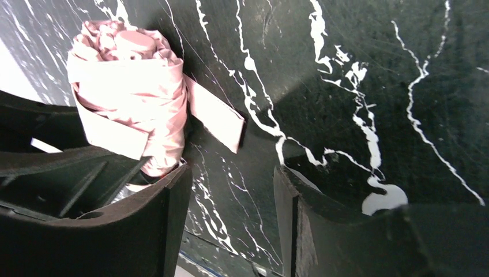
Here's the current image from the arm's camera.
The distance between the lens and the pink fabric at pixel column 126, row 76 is 14 centimetres.
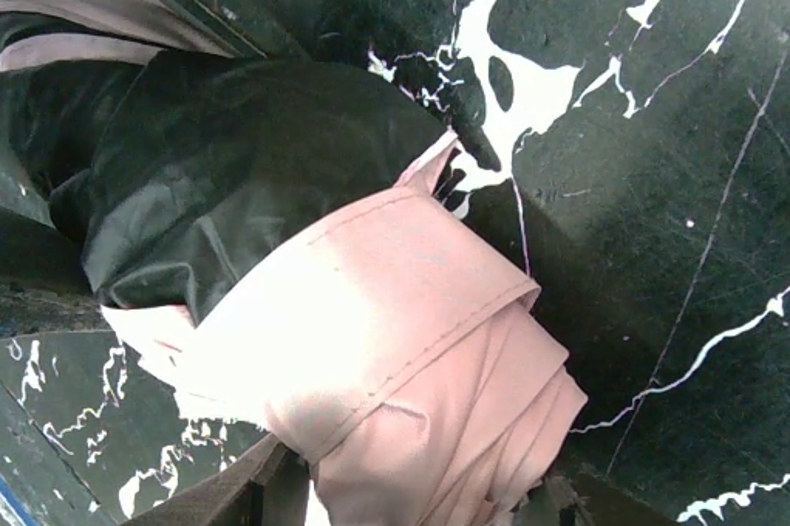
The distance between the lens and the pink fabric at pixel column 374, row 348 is 11 centimetres.
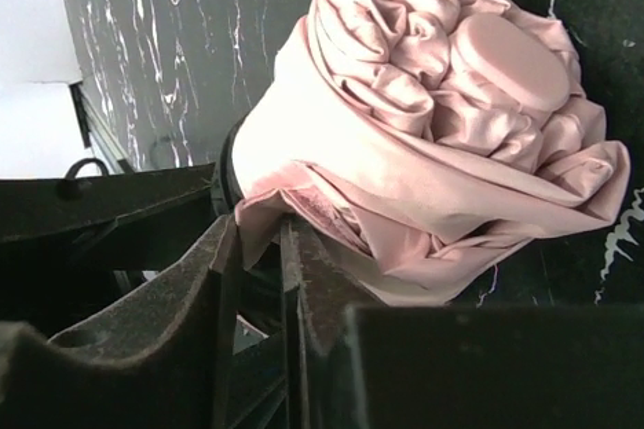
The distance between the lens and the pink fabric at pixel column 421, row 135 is 11 centimetres.
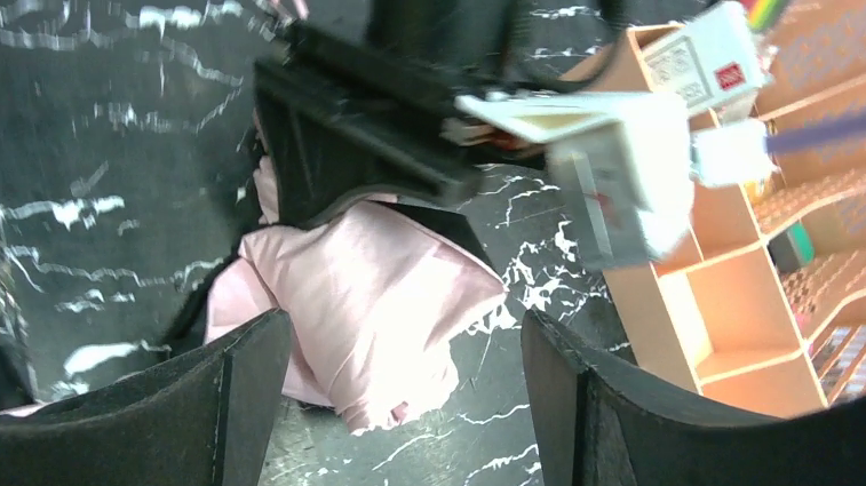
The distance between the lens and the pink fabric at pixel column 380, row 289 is 21 centimetres.
